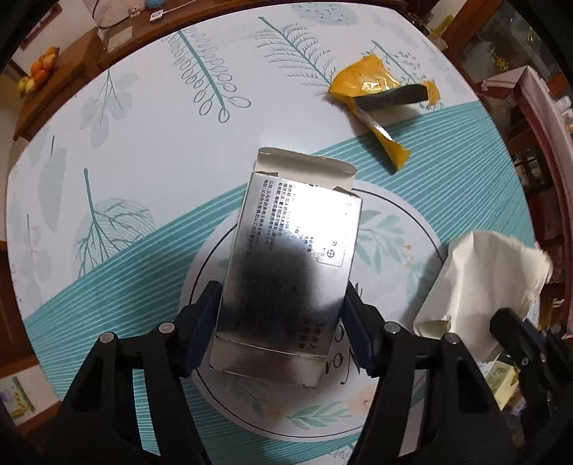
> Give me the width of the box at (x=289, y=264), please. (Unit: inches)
2.4 in.
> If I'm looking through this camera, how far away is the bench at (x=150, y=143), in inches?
5.3 in.
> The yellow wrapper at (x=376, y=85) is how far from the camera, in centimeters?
13.4 cm.
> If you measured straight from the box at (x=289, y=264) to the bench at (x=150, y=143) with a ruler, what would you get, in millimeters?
130 mm.
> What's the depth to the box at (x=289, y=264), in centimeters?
10.7 cm.
